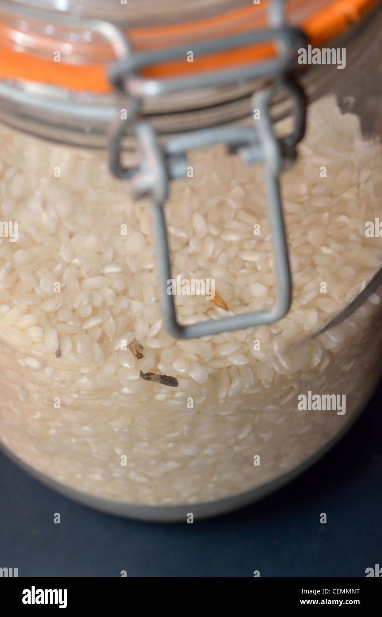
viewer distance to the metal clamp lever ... 10 inches
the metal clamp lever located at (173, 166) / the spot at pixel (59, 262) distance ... 3 inches
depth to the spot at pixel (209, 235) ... 12 inches
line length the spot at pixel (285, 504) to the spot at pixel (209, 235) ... 5 inches
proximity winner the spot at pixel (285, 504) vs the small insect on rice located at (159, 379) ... the small insect on rice located at (159, 379)
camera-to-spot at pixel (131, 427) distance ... 13 inches
